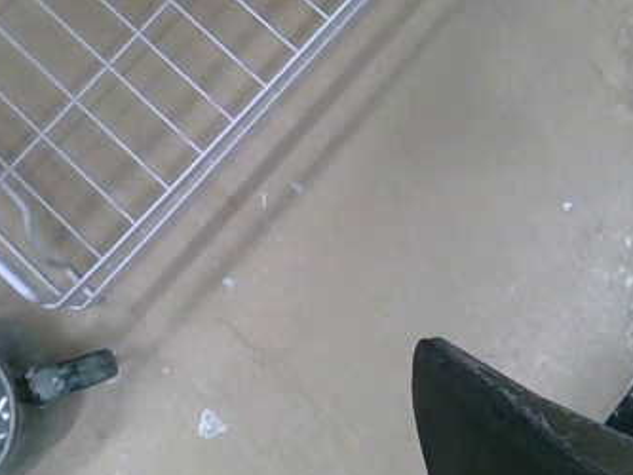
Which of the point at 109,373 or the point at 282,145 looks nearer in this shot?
the point at 109,373

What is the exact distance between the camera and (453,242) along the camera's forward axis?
0.463m

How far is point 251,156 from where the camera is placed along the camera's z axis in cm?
45.5

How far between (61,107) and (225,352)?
182mm

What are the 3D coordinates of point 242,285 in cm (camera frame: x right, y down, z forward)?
(-4.6, 2.9, 44.7)

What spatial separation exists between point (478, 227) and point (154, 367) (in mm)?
214

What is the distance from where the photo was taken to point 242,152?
1.491 feet

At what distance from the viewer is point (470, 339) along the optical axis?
45.9 centimetres

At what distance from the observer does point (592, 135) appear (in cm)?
47.8

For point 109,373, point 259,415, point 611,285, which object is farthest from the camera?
point 611,285

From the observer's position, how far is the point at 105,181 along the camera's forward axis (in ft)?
1.455

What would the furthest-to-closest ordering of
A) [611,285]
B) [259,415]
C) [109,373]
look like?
[611,285]
[259,415]
[109,373]

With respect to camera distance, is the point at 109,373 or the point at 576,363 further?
the point at 576,363

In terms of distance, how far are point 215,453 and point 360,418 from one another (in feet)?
0.290

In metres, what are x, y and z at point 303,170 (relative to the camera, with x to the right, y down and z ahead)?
(-0.009, -0.041, 0.457)

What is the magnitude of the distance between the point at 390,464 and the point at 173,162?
0.734 feet

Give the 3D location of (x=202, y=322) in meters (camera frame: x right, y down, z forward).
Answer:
(-0.069, 0.051, 0.442)

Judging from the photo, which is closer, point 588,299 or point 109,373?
point 109,373

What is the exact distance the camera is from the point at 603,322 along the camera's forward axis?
1.537 ft

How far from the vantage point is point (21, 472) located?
422mm

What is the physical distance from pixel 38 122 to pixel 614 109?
1.177 feet

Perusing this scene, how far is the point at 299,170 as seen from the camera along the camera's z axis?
1.499ft

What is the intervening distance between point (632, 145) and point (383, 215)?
0.162 m
